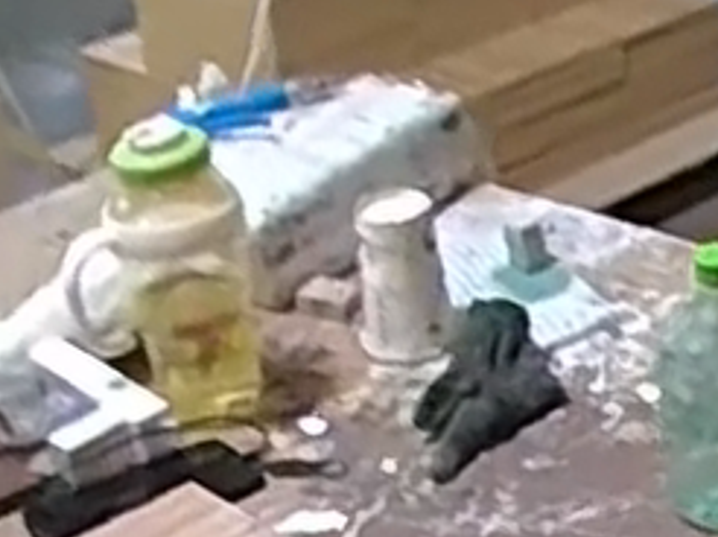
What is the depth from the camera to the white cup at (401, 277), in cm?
146.3
